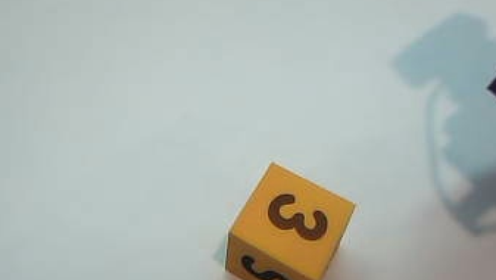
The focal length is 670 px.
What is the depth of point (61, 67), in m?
0.490
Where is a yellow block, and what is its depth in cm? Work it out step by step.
Position in the image: (287, 232)
Opposite edges: (240, 214), (330, 259)
Size in pixels = √((330 - 240)² + (259 - 214)²) = 101 px
True size ≈ 5.1 cm
Depth = focal length · true size / size in pixels = 670 · 5.1 / 101 = 33.8 cm
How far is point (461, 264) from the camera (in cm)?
39.1
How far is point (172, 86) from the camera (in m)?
0.477
